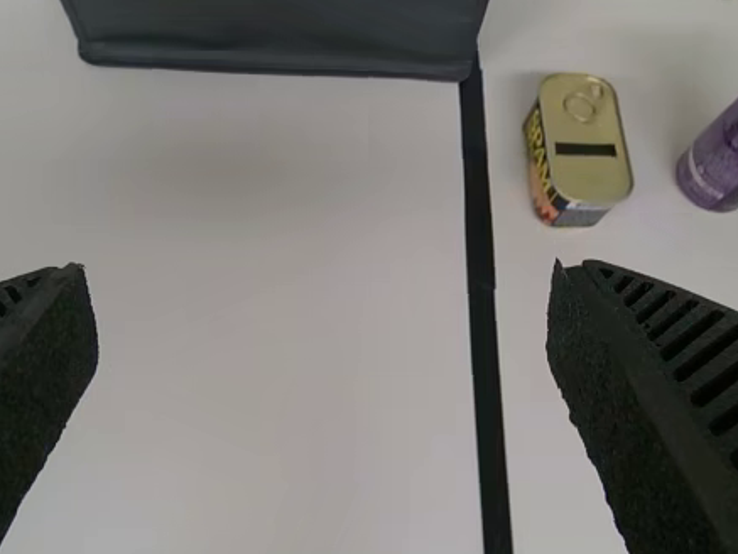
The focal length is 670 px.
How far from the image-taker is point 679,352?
0.088 meters

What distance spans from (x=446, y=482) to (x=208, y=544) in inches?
5.65

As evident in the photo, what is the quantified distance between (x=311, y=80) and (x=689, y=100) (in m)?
0.297

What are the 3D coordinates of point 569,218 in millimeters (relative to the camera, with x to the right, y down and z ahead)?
(137, -40, 449)

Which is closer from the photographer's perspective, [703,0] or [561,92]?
[561,92]

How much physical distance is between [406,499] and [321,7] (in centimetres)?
31.9

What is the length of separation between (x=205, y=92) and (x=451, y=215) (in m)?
0.203

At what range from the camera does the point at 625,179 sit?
0.430m

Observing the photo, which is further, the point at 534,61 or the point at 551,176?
the point at 534,61

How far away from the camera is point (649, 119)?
0.504 meters

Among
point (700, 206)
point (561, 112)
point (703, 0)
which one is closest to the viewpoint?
point (561, 112)

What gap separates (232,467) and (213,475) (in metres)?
0.012

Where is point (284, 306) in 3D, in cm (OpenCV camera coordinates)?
(-5.5, 1.9, 43.6)

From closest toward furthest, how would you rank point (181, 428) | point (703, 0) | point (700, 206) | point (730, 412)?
point (730, 412)
point (181, 428)
point (700, 206)
point (703, 0)

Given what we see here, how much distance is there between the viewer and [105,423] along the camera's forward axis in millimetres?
404

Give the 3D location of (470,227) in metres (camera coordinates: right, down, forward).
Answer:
(0.071, -0.035, 0.464)

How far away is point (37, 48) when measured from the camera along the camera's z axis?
485 mm

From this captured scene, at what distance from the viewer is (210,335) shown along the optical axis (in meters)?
0.426

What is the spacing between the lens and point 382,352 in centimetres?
43.1

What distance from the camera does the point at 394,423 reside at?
16.42 inches

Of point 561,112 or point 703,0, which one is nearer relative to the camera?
point 561,112

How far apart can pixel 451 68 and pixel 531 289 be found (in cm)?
17.6

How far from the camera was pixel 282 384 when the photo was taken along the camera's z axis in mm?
420
